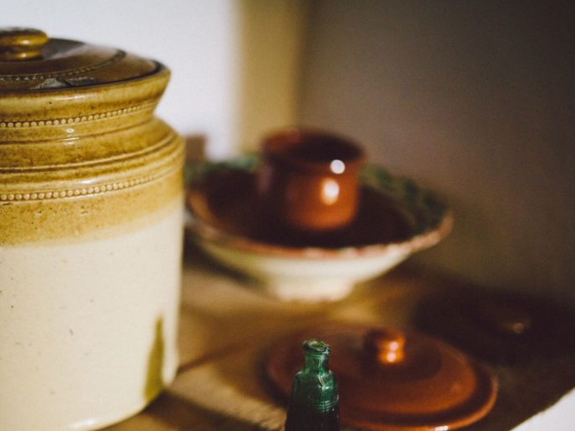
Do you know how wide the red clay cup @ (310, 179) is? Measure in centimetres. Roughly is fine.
approximately 10 cm
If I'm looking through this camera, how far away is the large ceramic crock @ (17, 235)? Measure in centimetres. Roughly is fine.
approximately 70 cm
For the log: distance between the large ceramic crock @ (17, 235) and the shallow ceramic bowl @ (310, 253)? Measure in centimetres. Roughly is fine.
approximately 31 cm
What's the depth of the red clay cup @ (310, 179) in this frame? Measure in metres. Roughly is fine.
approximately 0.95 m
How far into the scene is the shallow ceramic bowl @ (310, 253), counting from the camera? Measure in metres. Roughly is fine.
approximately 0.91 m
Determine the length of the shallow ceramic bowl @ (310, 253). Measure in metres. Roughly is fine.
approximately 0.24 m
